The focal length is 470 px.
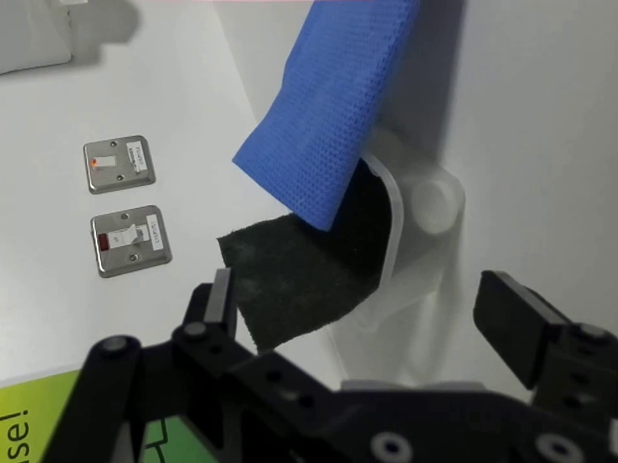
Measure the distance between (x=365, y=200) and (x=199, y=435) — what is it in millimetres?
198

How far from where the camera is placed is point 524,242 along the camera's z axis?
241 mm

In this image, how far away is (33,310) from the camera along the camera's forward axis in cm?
50.1

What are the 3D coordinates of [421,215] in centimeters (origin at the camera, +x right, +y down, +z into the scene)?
(6.6, -1.0, 28.1)

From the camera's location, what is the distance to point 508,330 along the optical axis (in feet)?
0.490

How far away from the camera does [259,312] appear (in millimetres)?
309

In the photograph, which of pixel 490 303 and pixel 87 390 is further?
pixel 490 303

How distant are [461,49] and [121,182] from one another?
470mm

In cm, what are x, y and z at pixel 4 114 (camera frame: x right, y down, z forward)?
(-42.6, -16.5, 63.1)

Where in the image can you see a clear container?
[429,226]

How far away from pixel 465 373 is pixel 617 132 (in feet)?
0.600

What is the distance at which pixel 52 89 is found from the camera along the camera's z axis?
26.08 inches

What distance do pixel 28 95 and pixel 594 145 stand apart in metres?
0.709

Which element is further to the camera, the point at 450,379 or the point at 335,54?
the point at 450,379

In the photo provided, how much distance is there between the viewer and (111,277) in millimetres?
530

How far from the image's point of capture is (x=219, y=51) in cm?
72.9

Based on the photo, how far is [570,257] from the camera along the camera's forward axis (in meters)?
0.218

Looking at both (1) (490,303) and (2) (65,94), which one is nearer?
(1) (490,303)
